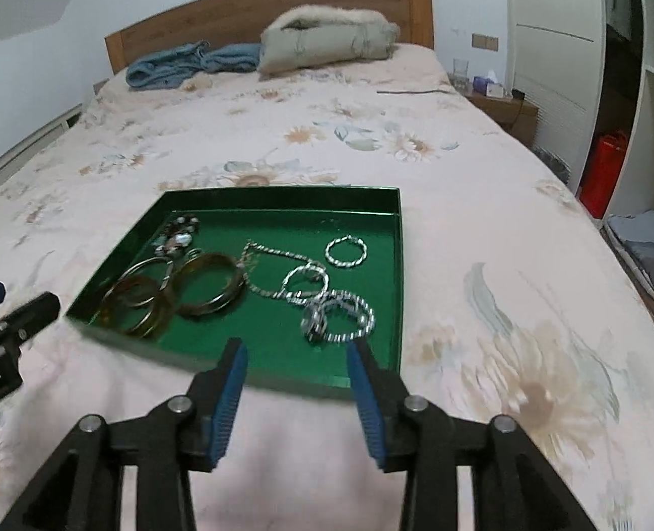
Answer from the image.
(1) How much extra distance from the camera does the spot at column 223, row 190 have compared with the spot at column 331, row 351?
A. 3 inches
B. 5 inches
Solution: B
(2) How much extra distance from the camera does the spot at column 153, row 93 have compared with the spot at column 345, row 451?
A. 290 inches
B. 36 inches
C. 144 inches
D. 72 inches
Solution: B
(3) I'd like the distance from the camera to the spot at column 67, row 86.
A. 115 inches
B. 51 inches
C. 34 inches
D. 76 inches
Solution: B
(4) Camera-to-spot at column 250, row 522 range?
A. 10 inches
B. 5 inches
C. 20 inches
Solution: B
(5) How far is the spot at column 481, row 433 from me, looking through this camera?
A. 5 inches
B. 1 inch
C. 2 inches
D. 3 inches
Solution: D
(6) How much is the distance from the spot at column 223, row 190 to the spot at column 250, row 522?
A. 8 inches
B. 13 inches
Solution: B
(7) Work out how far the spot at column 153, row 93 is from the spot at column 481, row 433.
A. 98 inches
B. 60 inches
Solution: B
